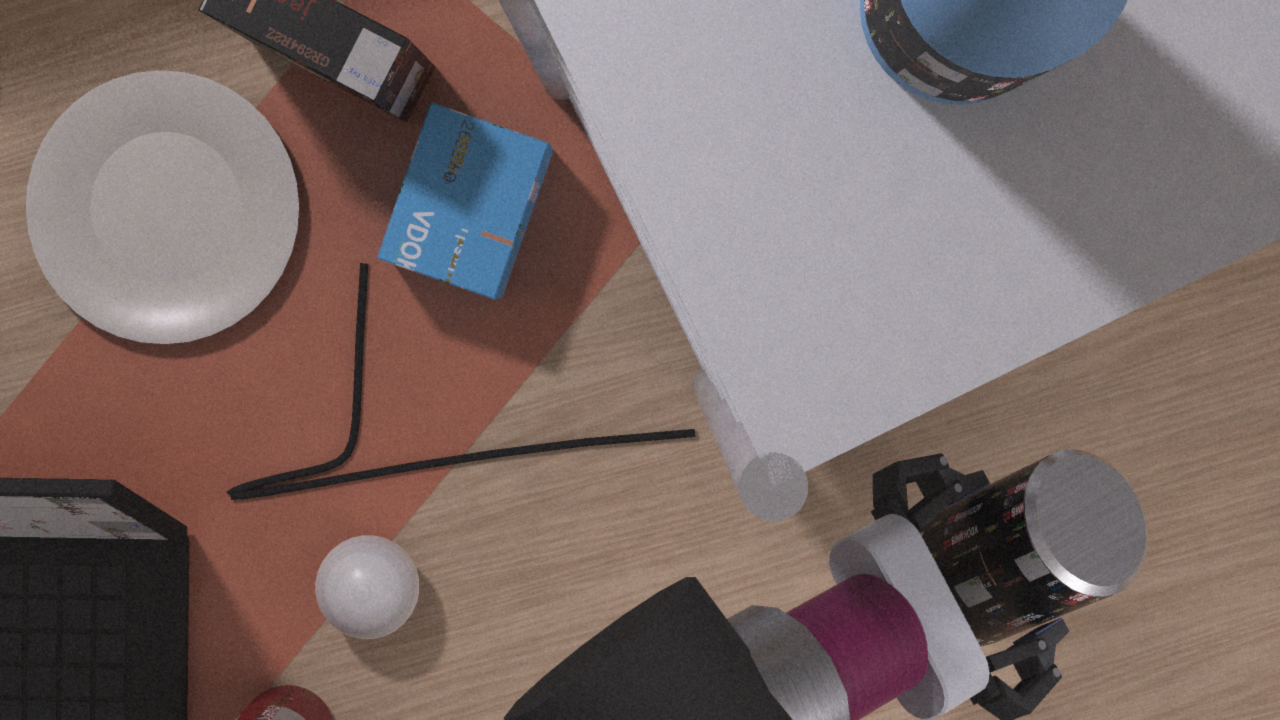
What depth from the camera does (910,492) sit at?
1.41 metres

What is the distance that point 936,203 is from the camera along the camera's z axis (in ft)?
2.39

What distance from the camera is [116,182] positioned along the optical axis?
1404 mm

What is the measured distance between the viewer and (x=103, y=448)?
1413 mm

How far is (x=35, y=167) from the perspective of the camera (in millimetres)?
1393

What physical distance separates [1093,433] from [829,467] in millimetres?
149

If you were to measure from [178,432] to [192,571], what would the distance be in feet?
0.26

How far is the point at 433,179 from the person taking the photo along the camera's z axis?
1.33 metres

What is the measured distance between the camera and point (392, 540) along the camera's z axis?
4.644ft

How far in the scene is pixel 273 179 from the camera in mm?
1396

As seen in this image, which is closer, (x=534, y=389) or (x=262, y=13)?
(x=262, y=13)

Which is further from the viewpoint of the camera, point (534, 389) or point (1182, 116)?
point (534, 389)

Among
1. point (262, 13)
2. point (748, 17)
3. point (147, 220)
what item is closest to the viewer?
point (748, 17)

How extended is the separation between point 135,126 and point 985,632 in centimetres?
54.2

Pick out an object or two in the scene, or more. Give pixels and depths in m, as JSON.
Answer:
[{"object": "plate", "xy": [162, 207], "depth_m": 1.405}]

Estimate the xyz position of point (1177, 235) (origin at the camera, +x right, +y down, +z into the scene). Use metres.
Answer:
(0.155, -0.036, 0.729)

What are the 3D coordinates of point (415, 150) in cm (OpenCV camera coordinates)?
(-11.9, -11.1, 133.5)

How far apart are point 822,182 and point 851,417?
6.8 cm
